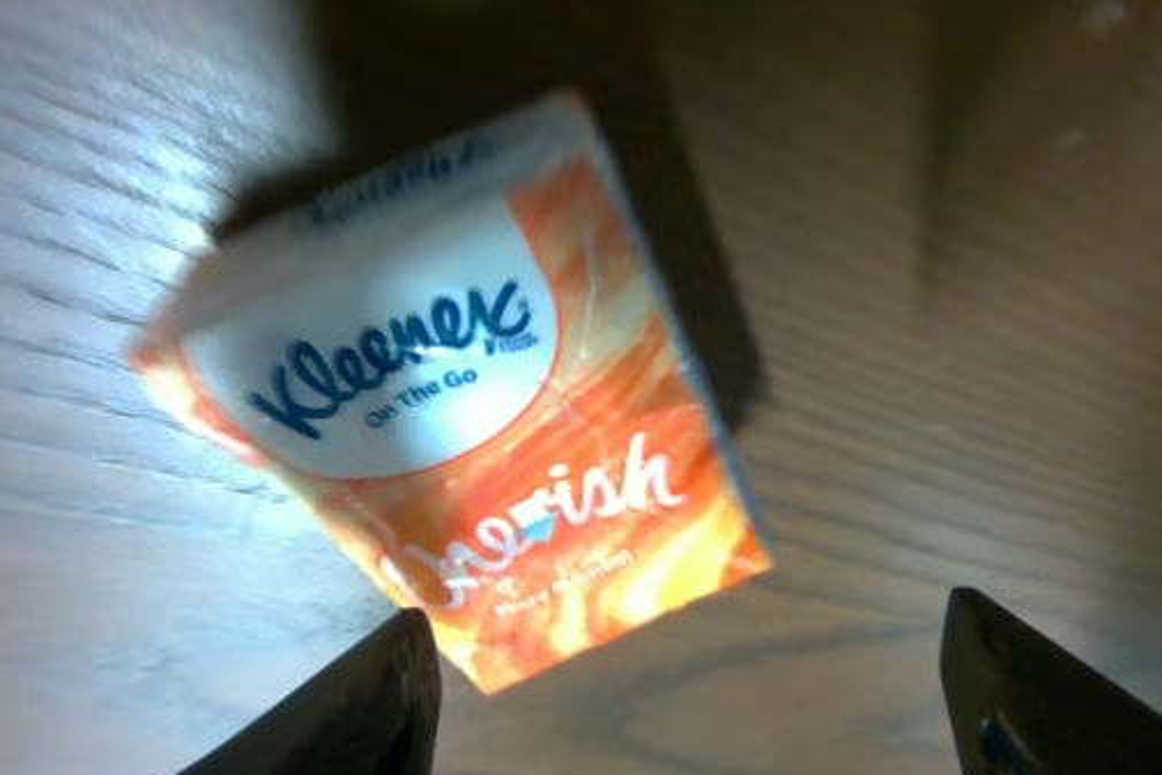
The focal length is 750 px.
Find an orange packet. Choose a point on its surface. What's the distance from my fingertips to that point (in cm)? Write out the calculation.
Where the fingertips would meet: pixel (672, 664), depth ≈ 9.5 cm
Orange packet: pixel (417, 346), depth ≈ 8.2 cm
Forward = object depth - fingertip depth = 8.2 - 9.5 = -1.3 cm
Right of the fingertips ≈ -2.8 cm
Down from the fingertips ≈ -4.0 cm
Total distance = sqrt(forward^2 + right^2 + down^2) = sqrt((-1.3)^2 + (-2.8)^2 + (-4.0)^2) = 5.1 cm
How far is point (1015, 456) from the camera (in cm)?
16.6
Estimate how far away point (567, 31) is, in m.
0.09
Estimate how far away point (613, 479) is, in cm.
10.0
